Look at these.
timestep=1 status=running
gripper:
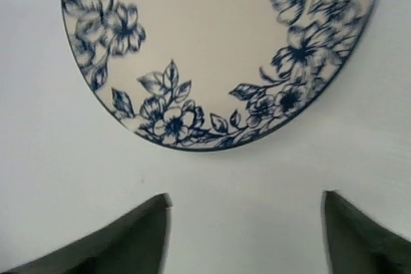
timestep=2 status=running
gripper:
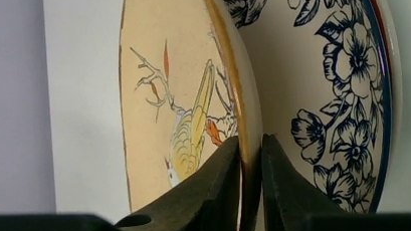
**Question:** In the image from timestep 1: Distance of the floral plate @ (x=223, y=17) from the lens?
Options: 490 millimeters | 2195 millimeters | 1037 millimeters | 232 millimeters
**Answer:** 232 millimeters

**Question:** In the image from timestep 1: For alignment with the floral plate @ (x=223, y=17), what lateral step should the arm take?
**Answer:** 16 millimeters left.

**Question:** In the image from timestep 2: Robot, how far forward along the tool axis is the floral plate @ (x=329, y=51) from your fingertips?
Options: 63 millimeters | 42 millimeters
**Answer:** 42 millimeters

